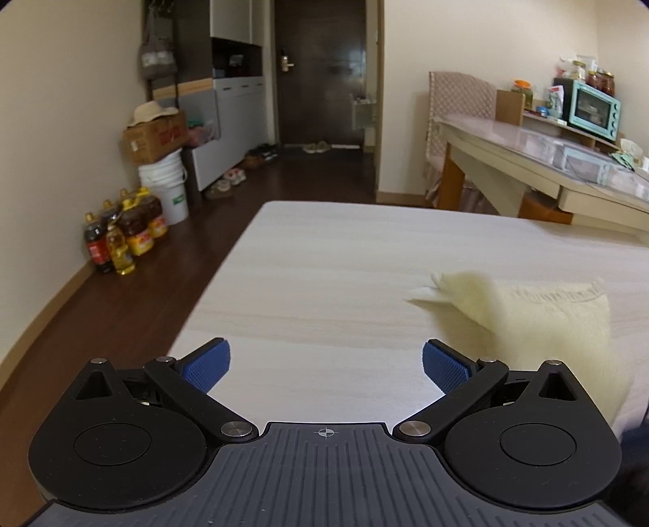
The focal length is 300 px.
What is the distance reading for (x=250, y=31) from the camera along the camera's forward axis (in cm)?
216.7

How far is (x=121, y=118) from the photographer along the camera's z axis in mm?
1398

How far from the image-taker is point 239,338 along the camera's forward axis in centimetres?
23.4

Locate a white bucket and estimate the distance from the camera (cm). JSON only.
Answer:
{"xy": [166, 187], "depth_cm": 164.5}

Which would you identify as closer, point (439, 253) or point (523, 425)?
point (523, 425)

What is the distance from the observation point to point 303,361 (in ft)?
0.711

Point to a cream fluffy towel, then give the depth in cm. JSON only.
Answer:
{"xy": [544, 320], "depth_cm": 22.1}

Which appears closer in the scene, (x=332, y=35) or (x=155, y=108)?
(x=155, y=108)

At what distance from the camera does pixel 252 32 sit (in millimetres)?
2221

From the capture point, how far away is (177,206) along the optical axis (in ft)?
5.820

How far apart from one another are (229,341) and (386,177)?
6.219 ft

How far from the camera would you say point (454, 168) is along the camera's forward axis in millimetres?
997

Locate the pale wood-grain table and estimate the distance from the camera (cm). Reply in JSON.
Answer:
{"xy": [325, 284], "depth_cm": 29.3}

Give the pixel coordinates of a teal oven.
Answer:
[594, 110]

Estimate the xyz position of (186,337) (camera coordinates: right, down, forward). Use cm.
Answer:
(-11.6, 5.8, 23.1)

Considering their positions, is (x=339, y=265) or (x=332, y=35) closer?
(x=339, y=265)

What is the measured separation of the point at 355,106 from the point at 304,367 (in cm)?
283.1

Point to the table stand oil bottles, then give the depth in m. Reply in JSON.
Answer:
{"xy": [122, 239], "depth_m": 1.337}

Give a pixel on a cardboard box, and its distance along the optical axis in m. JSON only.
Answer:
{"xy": [154, 138], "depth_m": 1.444}

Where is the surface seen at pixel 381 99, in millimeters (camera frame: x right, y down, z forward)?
(349, -1067, 1688)

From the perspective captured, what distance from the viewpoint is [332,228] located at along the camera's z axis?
1.280 ft

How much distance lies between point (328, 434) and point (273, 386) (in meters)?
0.147

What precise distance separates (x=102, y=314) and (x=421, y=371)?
4.798ft
